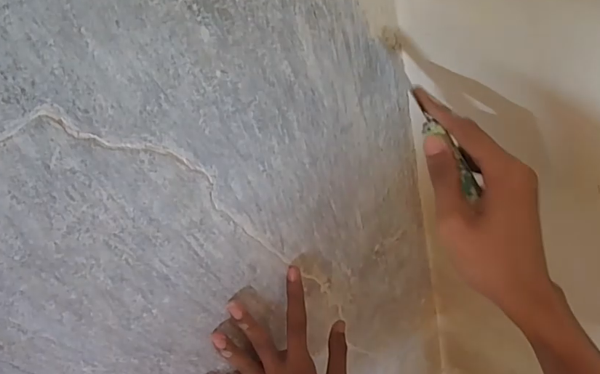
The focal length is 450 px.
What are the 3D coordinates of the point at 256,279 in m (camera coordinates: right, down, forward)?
(-0.036, 0.073, 0.354)

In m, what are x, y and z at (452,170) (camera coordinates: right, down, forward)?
(0.100, -0.012, 0.285)

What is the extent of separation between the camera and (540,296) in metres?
0.248

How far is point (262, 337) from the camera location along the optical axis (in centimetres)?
36.8

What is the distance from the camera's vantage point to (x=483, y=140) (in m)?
0.274

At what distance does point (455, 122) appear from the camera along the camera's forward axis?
28.7 centimetres

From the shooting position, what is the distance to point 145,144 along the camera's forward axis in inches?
8.97

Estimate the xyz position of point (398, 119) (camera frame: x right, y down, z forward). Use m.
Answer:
(0.090, -0.064, 0.407)

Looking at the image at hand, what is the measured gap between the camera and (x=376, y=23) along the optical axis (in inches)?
12.55

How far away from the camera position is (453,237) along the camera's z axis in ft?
0.862

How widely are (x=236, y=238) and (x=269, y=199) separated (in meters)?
0.037

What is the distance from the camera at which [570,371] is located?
0.816 ft

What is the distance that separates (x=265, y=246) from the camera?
0.344 m
